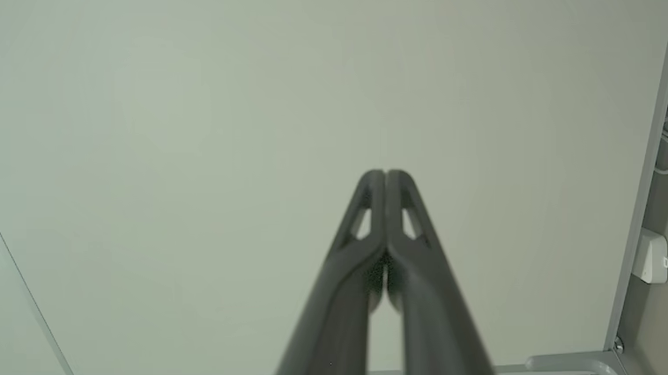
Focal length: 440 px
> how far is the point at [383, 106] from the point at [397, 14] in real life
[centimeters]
14.3 centimeters
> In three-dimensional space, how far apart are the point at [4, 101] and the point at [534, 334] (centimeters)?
106.5 centimeters
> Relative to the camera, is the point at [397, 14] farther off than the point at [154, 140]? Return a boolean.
false
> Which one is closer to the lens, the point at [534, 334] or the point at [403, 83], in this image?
the point at [403, 83]
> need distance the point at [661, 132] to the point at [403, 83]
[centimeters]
44.4 centimeters
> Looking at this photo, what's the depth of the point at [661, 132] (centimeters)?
64.6 centimeters
